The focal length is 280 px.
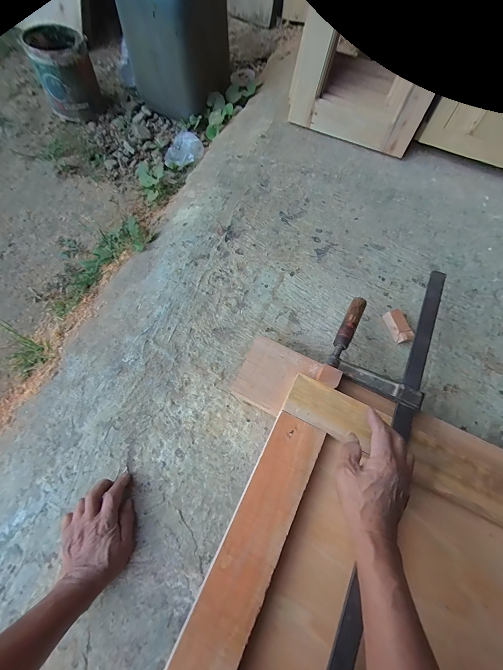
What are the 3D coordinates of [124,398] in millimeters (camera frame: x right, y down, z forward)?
(-247, 123, 533)

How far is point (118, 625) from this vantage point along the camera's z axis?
1.365 feet

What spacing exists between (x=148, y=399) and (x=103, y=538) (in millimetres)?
219

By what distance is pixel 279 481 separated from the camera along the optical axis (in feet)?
1.35

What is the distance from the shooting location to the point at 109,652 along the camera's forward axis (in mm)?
405

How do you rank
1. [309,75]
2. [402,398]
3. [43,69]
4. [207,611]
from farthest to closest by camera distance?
[43,69] → [309,75] → [402,398] → [207,611]

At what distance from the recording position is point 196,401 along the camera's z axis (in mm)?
541

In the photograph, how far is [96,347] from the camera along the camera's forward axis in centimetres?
60.3

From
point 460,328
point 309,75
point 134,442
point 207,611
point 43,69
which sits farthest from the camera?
point 43,69

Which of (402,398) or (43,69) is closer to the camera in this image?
(402,398)

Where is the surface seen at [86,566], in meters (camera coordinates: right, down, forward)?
(-0.241, 0.339, 0.403)

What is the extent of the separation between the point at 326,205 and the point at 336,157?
18.7cm

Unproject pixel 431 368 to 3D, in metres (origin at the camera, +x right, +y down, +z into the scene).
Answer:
(0.380, 0.071, 0.582)

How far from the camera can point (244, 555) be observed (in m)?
0.38

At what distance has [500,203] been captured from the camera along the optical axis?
755 millimetres

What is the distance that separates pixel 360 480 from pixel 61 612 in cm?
40.7

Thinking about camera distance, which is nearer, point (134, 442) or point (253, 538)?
point (253, 538)

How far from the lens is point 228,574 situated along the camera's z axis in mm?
370

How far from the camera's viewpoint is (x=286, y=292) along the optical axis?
632 millimetres

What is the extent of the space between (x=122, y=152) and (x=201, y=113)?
0.30m

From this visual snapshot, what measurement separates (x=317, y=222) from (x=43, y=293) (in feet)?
2.37

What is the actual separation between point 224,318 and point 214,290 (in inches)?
2.95
